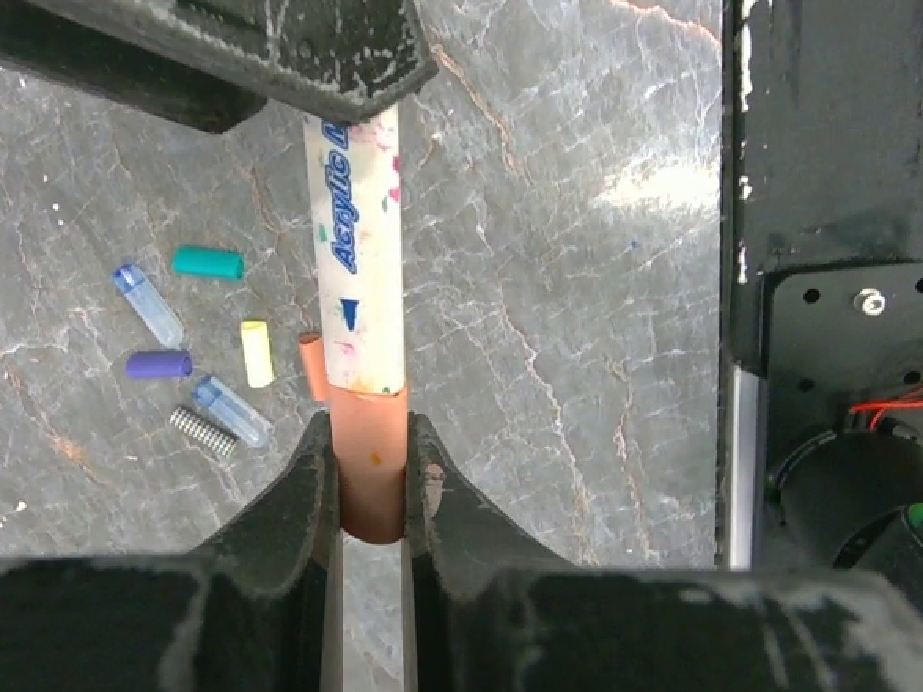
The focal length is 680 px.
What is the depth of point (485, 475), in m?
0.337
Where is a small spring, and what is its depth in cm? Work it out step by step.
Location: (214, 439)
Endpoints: (173, 412), (233, 450)
Apparent size = sqrt((233 - 173)^2 + (450 - 412)^2) = 71 px
Actual size ≈ 3.6 cm
Distance = focal length * actual size / apparent size = 680 * 3.6 / 71 = 34.5 cm
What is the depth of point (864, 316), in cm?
27.4
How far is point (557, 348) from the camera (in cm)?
30.6
